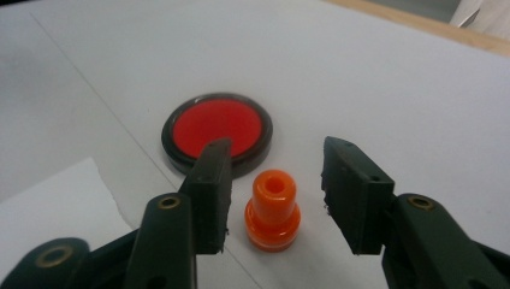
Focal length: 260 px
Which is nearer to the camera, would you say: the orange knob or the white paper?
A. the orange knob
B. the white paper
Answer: A.
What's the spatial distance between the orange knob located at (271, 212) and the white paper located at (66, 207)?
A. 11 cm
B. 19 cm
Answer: A.
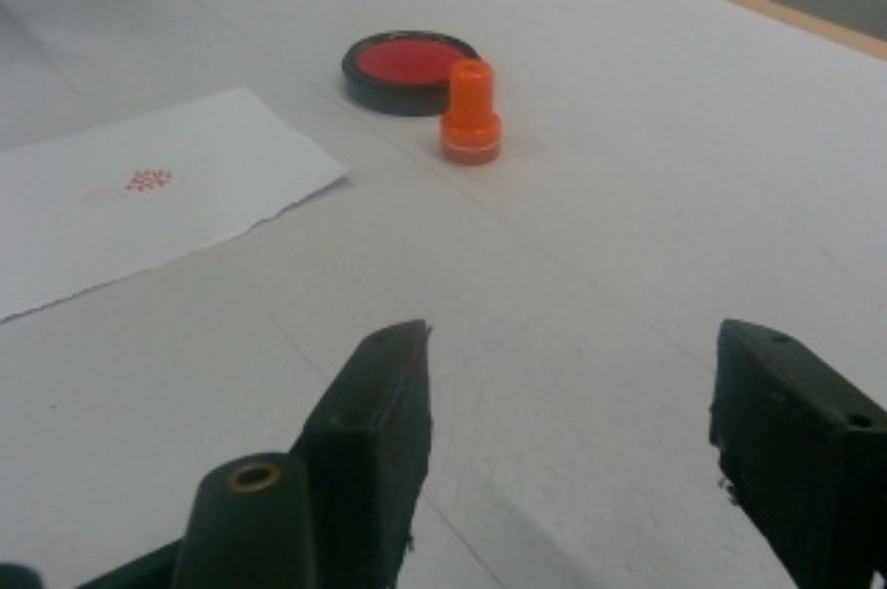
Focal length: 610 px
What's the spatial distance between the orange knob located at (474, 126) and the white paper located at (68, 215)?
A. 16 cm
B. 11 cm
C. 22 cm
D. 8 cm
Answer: A.
